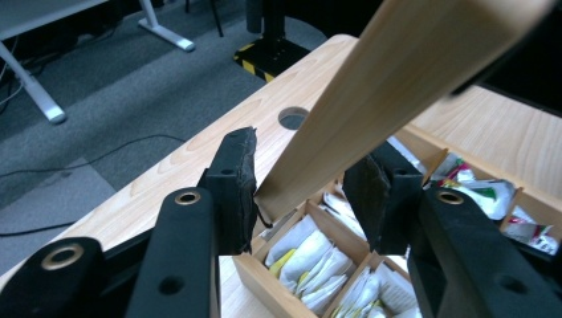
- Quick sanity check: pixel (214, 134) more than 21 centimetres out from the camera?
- yes
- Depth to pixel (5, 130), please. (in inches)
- Somewhere near 52.3 inches.
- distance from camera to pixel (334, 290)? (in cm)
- Pixel (334, 290) sits about 21.7 centimetres away.
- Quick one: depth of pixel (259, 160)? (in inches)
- It's about 14.8 inches away.
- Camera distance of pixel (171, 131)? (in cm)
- Its depth is about 132.3 centimetres.
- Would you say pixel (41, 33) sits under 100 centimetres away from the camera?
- no
